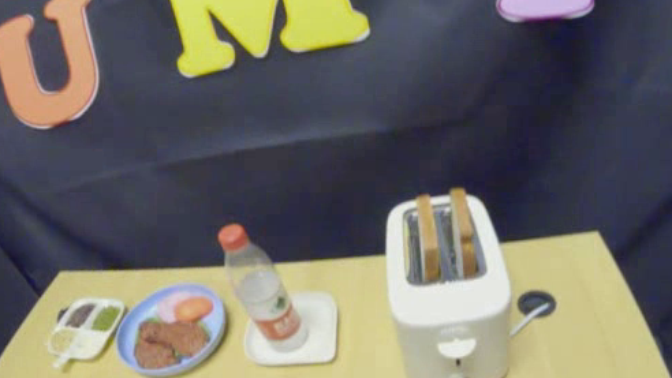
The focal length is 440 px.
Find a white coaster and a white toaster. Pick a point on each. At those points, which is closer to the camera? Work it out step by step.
White coaster: at (299, 336), depth ≈ 57.9 cm
White toaster: at (447, 318), depth ≈ 39.8 cm
Comparison: 39.8 < 57.9
Closer: white toaster
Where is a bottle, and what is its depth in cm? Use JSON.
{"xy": [261, 288], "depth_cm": 50.0}
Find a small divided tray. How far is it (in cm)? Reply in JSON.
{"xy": [85, 329], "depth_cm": 61.6}
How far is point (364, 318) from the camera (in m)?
0.62
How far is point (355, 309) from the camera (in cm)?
63.9
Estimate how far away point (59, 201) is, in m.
0.79
